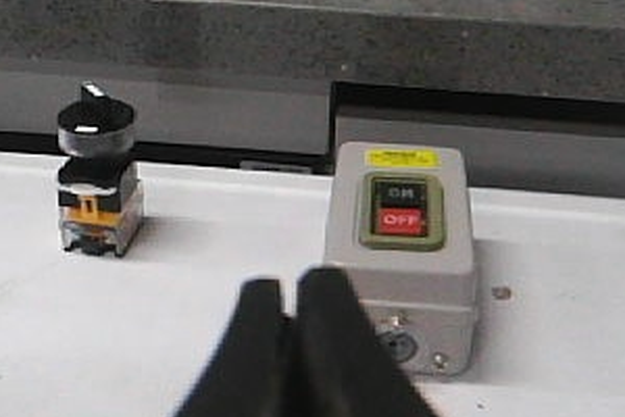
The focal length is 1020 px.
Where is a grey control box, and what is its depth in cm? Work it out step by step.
Location: (401, 215)
Opposite edges: (326, 258), (473, 258)
Apparent size = 473 - 326 = 147 px
True size ≈ 5.5 cm
Depth = focal length · true size / apparent size = 1020 · 5.5 / 147 = 38.2 cm
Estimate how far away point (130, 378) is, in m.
0.394
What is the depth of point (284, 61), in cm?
50.7
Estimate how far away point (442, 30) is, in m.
0.488
